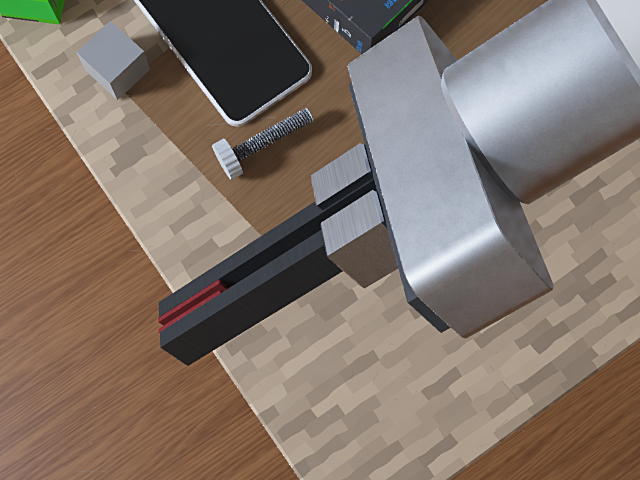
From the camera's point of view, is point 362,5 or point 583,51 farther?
point 362,5

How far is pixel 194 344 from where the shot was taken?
1.494ft

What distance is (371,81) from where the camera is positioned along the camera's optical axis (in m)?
0.443

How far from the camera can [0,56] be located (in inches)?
66.12

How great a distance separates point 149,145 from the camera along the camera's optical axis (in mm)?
793

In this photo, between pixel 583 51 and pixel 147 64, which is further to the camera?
pixel 147 64

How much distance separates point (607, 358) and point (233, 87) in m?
0.336

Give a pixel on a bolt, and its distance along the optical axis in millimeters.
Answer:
(257, 142), 774 millimeters

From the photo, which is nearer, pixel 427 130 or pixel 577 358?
pixel 427 130

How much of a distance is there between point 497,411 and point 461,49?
0.273 m

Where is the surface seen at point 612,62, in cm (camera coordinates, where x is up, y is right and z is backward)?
(6.1, 10.1, -36.8)

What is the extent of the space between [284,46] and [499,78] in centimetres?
43.8

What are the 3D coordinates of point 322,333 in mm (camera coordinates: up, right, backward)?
(-67, 2, -764)

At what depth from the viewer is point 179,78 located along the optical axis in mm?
803

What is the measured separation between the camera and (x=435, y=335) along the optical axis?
765 millimetres

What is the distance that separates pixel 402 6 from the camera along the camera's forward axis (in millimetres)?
779

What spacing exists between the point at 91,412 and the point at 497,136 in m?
1.271

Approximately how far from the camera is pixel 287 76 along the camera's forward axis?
31.37 inches
